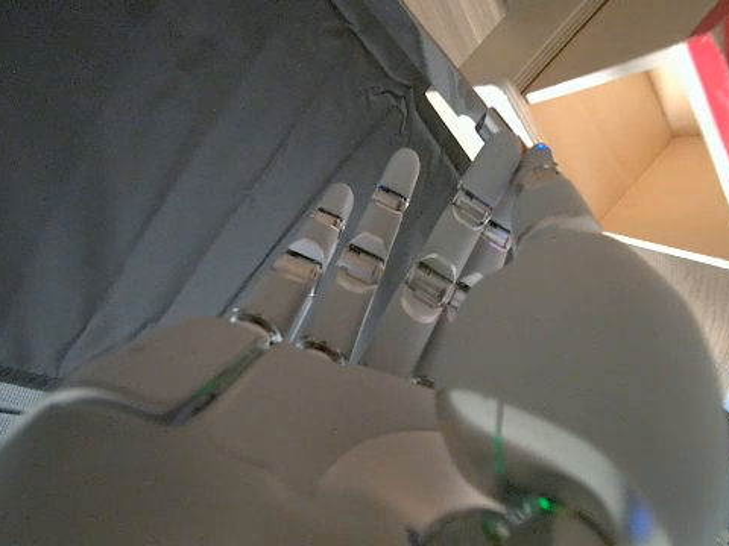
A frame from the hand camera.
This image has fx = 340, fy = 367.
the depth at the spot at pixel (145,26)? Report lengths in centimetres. 45.5
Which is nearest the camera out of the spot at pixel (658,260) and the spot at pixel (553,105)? spot at pixel (553,105)
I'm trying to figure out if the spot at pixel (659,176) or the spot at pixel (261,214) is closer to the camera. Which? spot at pixel (659,176)
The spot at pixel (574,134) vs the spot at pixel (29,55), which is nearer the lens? spot at pixel (574,134)
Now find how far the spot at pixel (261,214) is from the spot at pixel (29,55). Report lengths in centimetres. 28.8
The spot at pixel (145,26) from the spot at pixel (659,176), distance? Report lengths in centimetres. 56.0
